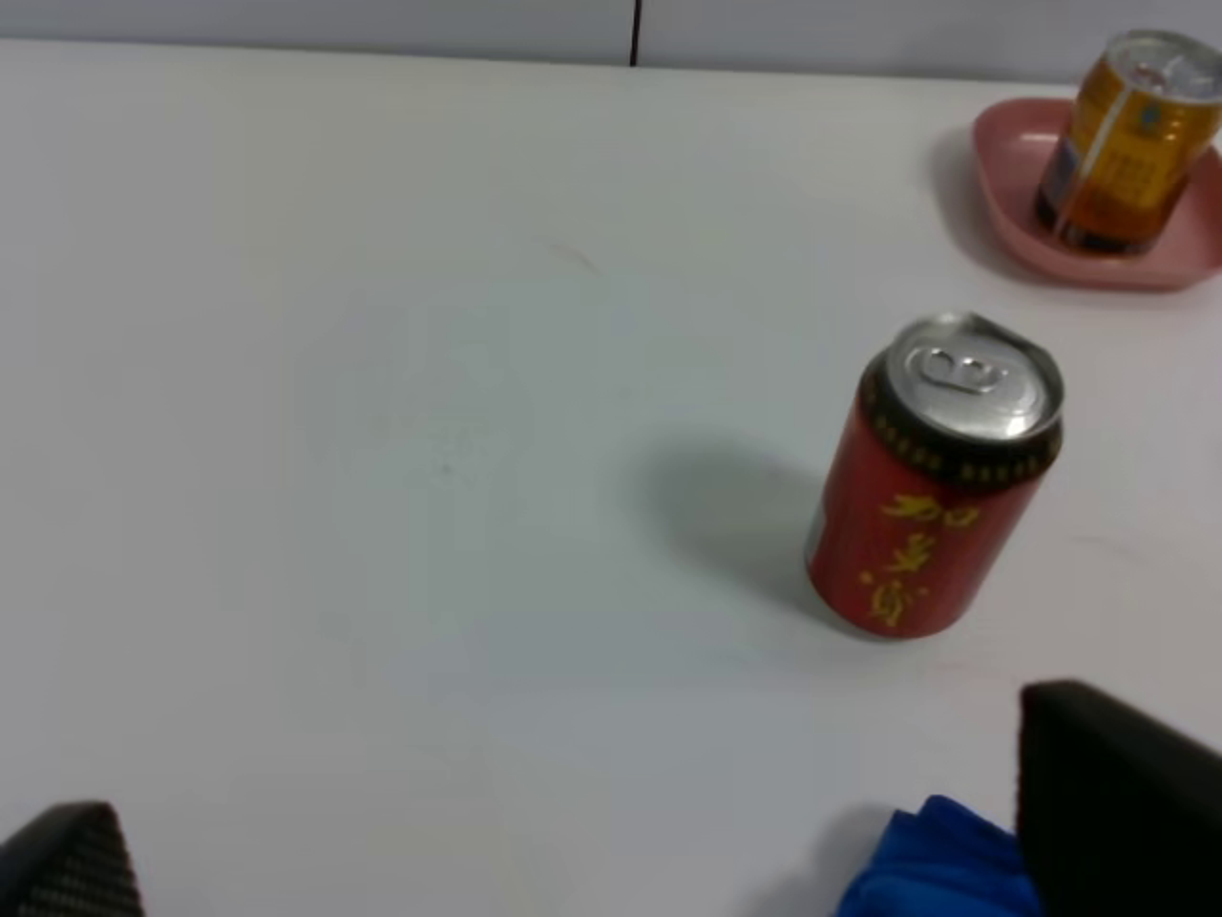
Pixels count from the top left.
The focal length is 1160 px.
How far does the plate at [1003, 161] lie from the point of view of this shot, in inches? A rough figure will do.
26 inches.

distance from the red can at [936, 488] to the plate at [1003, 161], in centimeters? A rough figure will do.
36 centimeters.

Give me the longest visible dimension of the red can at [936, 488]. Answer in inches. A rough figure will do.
5 inches.

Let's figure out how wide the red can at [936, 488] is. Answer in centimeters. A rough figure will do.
6 centimeters.

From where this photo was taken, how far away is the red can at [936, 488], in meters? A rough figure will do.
0.37 meters.

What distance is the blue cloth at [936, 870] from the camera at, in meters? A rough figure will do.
0.37 meters.

